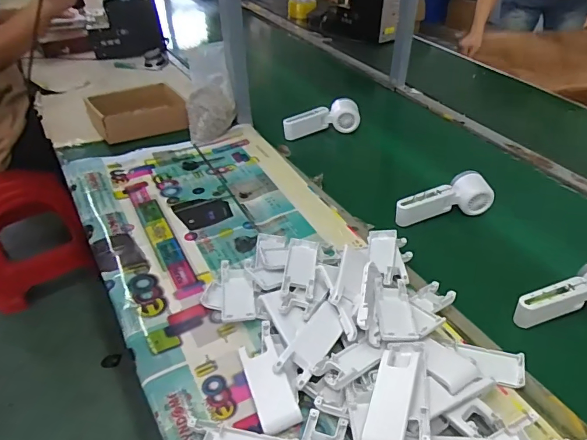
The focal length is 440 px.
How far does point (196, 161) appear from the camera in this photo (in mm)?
830

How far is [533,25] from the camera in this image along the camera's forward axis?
189.8cm

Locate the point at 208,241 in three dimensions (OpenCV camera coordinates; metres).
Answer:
(-0.120, 0.032, 0.654)

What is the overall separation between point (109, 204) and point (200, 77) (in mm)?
293

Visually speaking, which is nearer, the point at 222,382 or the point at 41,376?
the point at 222,382

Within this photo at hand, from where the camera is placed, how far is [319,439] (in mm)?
413

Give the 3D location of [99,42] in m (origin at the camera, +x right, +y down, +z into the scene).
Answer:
(-0.499, -0.463, 1.223)

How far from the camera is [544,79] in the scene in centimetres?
163.3

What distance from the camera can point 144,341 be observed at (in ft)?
1.72

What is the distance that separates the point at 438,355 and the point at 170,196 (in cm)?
49.6

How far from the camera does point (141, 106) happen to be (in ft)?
3.08

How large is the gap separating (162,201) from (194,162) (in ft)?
0.40

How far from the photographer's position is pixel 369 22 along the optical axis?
132.6cm

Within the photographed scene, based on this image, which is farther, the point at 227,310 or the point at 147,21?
the point at 147,21

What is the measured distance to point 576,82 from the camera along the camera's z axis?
62.57 inches

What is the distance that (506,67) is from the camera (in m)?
1.70

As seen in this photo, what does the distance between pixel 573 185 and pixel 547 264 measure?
0.21 metres

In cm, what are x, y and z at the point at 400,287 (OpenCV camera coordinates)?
(13.3, 8.4, 53.0)

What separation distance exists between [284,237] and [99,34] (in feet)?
2.99

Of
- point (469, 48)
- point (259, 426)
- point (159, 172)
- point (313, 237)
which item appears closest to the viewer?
point (259, 426)

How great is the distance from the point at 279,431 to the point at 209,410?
73mm

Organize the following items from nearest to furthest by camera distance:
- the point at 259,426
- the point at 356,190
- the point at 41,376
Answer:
the point at 259,426
the point at 356,190
the point at 41,376

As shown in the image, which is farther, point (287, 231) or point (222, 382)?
point (287, 231)
